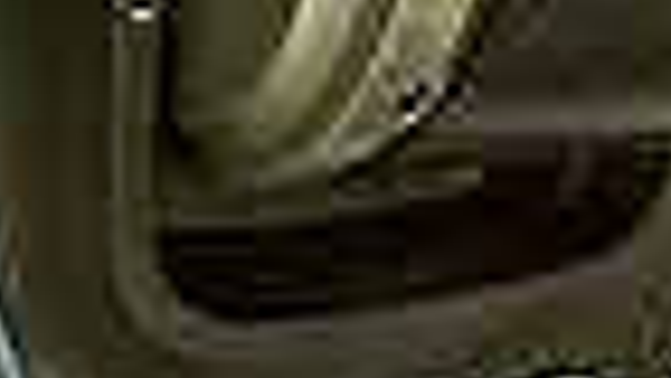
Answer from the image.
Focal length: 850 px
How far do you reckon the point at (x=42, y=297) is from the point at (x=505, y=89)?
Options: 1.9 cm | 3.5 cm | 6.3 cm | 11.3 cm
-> 11.3 cm
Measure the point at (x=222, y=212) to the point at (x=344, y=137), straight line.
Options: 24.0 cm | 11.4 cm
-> 11.4 cm
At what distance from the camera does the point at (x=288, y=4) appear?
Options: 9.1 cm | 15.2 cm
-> 15.2 cm
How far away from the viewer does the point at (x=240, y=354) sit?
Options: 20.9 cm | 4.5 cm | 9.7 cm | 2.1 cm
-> 20.9 cm
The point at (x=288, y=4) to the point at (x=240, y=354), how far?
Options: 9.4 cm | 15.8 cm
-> 9.4 cm
